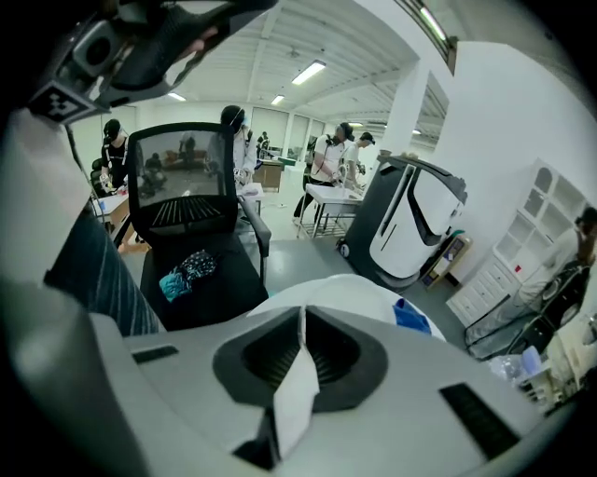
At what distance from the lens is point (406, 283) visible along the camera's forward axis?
96.3 cm

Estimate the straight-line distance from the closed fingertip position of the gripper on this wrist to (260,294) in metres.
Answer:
0.41

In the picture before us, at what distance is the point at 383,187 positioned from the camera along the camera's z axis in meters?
0.95

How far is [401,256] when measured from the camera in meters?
0.88

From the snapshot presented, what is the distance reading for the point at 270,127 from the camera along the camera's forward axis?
4594mm

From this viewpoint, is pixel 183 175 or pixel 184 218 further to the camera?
pixel 184 218

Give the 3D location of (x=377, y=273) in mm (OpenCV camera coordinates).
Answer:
(576, 295, 1025)

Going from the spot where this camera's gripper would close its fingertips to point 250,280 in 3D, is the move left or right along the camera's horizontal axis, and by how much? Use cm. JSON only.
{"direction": "left", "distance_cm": 19.8}

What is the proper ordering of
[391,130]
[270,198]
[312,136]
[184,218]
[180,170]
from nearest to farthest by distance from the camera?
[180,170] → [184,218] → [391,130] → [270,198] → [312,136]

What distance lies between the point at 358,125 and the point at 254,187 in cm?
497.1

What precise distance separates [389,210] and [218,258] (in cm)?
108.1

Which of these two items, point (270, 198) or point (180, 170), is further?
point (270, 198)

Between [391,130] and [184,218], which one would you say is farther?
[391,130]

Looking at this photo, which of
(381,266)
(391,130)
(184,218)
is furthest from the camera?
(391,130)

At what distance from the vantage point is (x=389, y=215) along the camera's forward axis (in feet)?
3.00

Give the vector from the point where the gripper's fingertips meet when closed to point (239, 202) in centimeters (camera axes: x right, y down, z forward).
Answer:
(-28.5, -20.4, 47.3)

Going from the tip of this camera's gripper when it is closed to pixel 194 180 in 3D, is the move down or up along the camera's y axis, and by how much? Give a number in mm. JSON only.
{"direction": "up", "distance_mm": 290}

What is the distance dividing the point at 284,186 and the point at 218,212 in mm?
3347

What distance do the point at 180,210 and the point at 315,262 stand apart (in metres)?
1.10

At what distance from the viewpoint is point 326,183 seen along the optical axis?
182.1 cm

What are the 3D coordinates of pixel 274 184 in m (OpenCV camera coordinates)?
(-0.706, -1.209, 3.128)

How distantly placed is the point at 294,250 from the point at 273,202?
1681mm

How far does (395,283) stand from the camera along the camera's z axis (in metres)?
0.95

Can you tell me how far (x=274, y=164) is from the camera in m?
2.83

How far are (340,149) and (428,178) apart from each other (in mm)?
1229

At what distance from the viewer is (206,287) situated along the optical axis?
0.42 m

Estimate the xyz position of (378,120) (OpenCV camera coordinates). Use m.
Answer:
(2.281, -3.615, 3.317)
